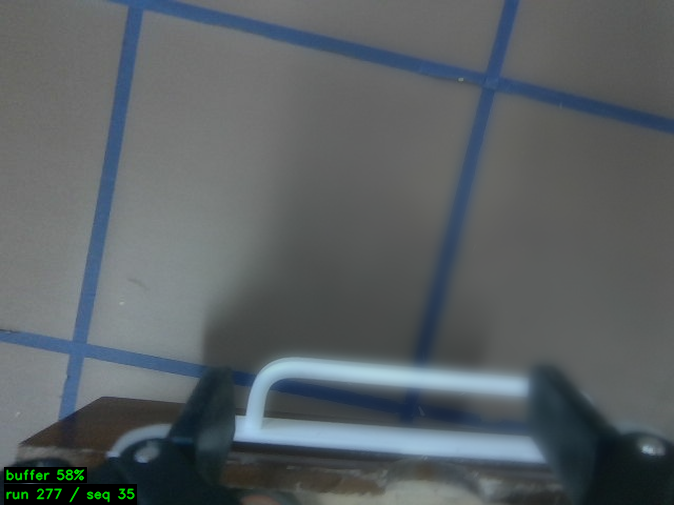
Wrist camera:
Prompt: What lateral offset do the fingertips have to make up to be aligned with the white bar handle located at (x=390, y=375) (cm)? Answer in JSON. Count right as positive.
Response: {"right_cm": 0.7}

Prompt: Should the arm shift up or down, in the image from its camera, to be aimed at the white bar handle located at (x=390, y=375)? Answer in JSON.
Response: {"value": "down"}

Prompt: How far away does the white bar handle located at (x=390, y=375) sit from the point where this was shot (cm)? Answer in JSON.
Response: {"value_cm": 22.3}

